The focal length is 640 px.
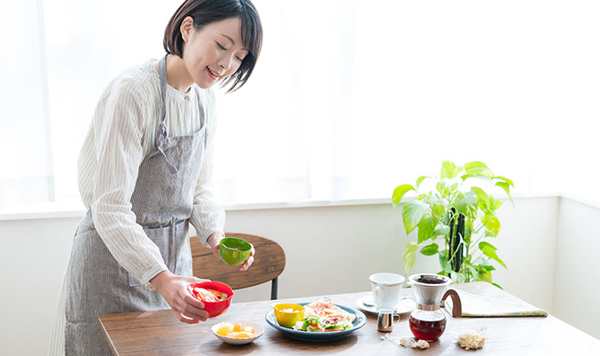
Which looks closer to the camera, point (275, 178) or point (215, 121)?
point (215, 121)

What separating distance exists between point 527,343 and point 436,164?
1.45m

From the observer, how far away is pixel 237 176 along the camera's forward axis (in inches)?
105

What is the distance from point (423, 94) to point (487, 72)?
346 millimetres

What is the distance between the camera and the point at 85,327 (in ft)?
5.69

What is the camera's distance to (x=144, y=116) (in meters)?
1.63

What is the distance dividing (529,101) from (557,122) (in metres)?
0.20

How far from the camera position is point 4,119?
2368mm

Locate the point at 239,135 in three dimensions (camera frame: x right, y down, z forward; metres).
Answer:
(-0.25, -0.18, 2.63)

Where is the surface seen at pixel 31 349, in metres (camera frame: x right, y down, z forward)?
(-1.07, 0.68, 2.56)

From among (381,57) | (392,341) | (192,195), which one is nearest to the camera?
(392,341)

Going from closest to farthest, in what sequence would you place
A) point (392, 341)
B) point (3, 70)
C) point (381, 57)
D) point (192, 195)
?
1. point (392, 341)
2. point (192, 195)
3. point (3, 70)
4. point (381, 57)

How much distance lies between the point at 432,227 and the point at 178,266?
4.09 feet

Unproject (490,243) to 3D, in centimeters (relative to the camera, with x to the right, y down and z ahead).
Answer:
(93, 32, 310)

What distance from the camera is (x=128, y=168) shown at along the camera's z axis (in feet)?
5.18

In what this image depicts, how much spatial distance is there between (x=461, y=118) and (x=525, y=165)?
426 millimetres

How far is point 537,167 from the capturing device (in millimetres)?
3089

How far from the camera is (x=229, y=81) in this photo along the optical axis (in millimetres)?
1807

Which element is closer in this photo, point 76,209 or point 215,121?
point 215,121

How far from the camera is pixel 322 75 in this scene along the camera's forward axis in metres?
2.69

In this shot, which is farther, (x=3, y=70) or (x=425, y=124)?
(x=425, y=124)

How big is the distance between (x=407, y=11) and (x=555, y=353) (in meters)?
1.71

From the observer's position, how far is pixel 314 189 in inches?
110
